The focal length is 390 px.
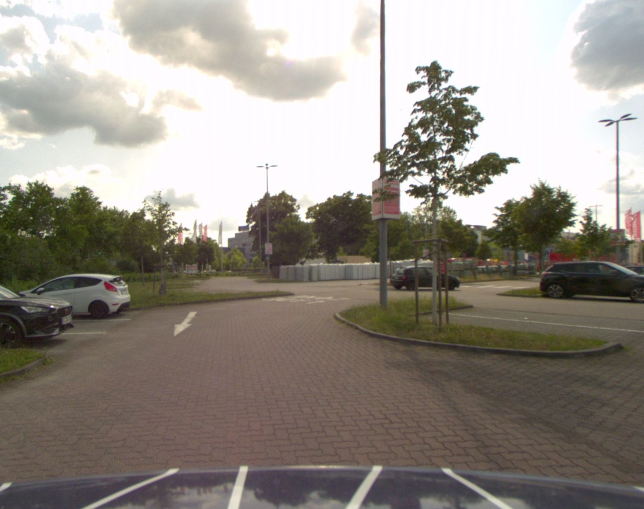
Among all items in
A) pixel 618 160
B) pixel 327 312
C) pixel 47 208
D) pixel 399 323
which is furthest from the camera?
pixel 47 208

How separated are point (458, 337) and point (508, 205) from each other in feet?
127

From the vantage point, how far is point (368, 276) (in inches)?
1901

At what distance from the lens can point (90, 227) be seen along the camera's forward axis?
51.3 m

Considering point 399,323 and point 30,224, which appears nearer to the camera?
point 399,323

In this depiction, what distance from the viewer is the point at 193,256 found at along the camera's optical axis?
2192 inches

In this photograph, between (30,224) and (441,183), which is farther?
(30,224)

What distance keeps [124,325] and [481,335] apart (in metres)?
9.42

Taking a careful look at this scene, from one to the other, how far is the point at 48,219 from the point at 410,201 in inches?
1712

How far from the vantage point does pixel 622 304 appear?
18197 millimetres

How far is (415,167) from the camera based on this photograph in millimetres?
8736

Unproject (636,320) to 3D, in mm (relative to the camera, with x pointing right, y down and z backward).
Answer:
(8512, 1877, -13005)

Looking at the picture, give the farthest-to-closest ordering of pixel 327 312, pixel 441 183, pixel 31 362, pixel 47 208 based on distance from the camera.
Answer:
pixel 47 208 > pixel 327 312 > pixel 441 183 > pixel 31 362

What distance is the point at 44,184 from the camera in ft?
137

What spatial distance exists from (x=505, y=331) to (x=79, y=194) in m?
60.0

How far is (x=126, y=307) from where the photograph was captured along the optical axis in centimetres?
1196

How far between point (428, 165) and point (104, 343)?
8.25 meters

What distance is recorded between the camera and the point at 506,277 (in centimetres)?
4162

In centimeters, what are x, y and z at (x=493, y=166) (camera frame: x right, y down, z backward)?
(333, -176, -898)

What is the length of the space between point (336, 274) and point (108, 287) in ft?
116

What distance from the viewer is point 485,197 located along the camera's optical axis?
8.49 m

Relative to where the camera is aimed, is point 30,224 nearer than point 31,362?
No

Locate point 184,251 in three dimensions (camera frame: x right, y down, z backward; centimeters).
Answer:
(-2045, -47, -5502)
